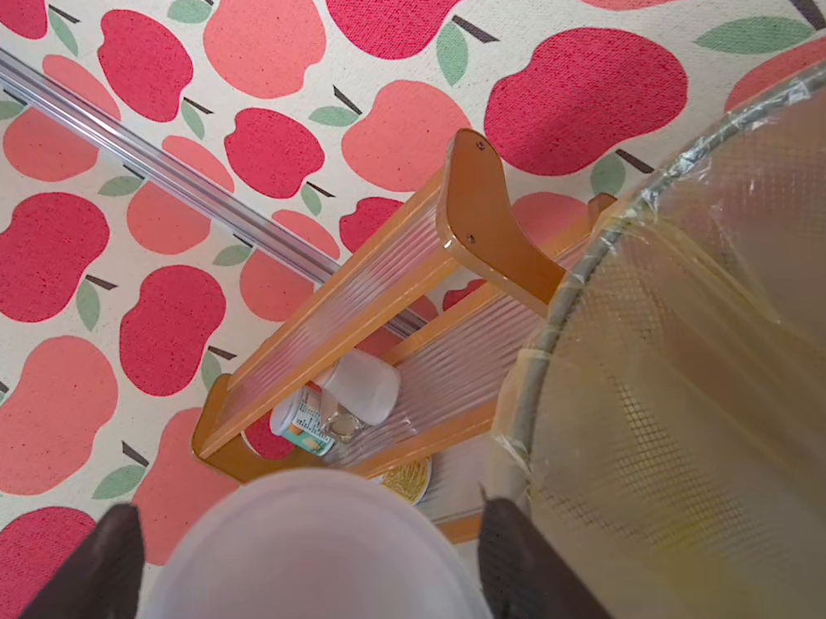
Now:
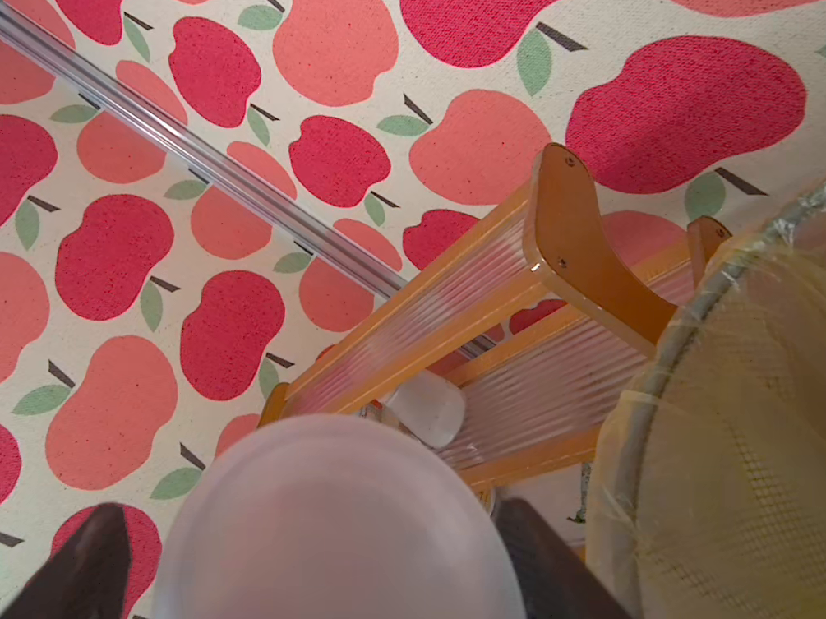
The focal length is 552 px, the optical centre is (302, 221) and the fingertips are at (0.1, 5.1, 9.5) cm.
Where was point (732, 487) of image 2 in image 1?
[613, 428]
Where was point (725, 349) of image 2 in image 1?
[606, 307]
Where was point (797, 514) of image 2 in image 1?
[668, 448]
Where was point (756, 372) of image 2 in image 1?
[632, 326]
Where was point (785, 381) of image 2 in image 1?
[656, 332]
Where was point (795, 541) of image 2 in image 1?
[666, 471]
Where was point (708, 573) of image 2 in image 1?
[592, 504]
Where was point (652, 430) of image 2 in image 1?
[545, 382]
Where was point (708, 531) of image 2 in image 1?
[591, 467]
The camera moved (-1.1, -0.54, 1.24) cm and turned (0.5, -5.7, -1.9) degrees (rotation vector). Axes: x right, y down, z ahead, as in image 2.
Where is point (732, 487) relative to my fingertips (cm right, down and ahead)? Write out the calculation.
Match in image 1: (613, 428)
Lens distortion: small
Without the rotation = (613, 428) rotated by (-0.5, 5.7, 1.9) degrees = (683, 459)
Parallax in x = 683 − 732 = -49 px
Pixels from centre = 683 − 302 = 381 px
Depth = (focal length × move right − pixels from centre × move ahead) ÷ parallax = (552 × (-1.1) − 381 × 1.24) ÷ (-49) = (-607.2 − 472.44) ÷ (-49) = -1079.64 ÷ (-49) = 22.0 cm
Right of the camera ≈ 17.1 cm
Down from the camera ≈ 10.0 cm
From the fingertips = (right, down, depth) − fingertips = (17.1, 10.0, 22.0) − (0.1, 5.1, 9.5) = (17.0, 4.9, 12.5) cm
If I closed now, would that point be between the fingertips? no
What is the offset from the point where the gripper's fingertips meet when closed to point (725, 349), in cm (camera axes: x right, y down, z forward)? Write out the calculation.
Match in image 1: (606, 307)
Lens distortion: small
Without the rotation = (606, 307) rotated by (-0.5, 5.7, 1.9) degrees = (679, 329)
Parallax in x = 679 − 725 = -46 px
Pixels from centre = 679 − 302 = 377 px
Depth = (focal length × move right − pixels from centre × move ahead) ÷ parallax = (552 × (-1.1) − 377 × 1.24) ÷ (-46) = (-607.2 − 467.48) ÷ (-46) = -1074.68 ÷ (-46) = 23.4 cm
Right of the camera ≈ 17.9 cm
Down from the camera ≈ 5.1 cm
From the fingertips = (right, down, depth) − fingertips = (17.9, 5.1, 23.4) − (0.1, 5.1, 9.5) = (17.8, 0.0, 13.9) cm
If I closed now, would that point be between the fingertips? no
